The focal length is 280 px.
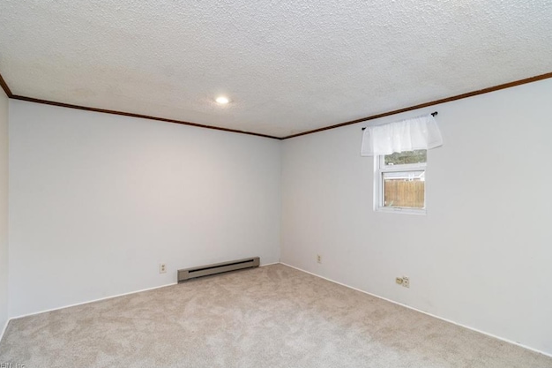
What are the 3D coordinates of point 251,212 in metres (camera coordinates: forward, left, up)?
(4.65, 0.40, -0.47)

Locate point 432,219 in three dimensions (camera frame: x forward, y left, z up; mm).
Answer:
(2934, -1648, -372)

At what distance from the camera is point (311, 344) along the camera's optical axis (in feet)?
7.76

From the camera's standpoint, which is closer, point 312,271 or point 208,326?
point 208,326

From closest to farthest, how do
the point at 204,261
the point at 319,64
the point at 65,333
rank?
the point at 319,64 → the point at 65,333 → the point at 204,261

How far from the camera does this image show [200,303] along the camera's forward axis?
318 cm

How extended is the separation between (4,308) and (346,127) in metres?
4.19

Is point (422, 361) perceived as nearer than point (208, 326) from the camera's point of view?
Yes

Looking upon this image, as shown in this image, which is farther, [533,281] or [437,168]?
[437,168]

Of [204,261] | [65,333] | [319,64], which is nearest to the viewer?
[319,64]

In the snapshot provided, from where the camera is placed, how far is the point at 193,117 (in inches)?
144

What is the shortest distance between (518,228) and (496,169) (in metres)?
0.52

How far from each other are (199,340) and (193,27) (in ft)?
7.85

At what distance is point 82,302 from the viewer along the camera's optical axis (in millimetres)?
3174

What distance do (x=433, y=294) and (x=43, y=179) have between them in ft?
14.1

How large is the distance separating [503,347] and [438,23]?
8.42 feet

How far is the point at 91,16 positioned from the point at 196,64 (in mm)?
699

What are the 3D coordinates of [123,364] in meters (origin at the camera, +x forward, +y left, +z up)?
(2.08, 1.13, -1.33)

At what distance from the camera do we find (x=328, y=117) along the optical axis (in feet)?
11.7

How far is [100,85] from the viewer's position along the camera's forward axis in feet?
8.26

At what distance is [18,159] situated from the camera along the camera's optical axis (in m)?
2.86

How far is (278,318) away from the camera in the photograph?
9.28 ft

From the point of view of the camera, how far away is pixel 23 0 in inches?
54.4
